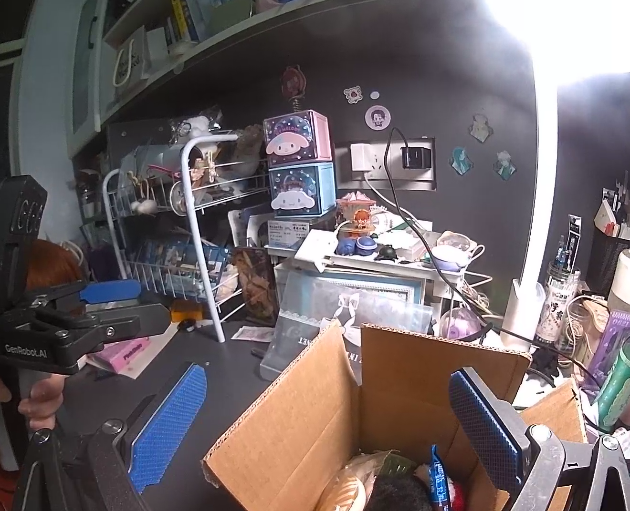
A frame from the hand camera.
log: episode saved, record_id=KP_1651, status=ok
Q1. Range to the open cardboard box seen at (402,388) in centimetres? A rough figure will do. Number only.
A1. 22

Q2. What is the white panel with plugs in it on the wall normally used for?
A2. Supplying electrical power

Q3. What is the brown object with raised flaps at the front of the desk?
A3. An open cardboard box

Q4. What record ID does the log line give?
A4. The record ID in the log line is KP_1651.

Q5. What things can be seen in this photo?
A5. There is a cardboard box, a white wire rack, two cartoon character boxes, a wall socket with plugs, wall stickers, a bright lamp and blue-padded grippers.

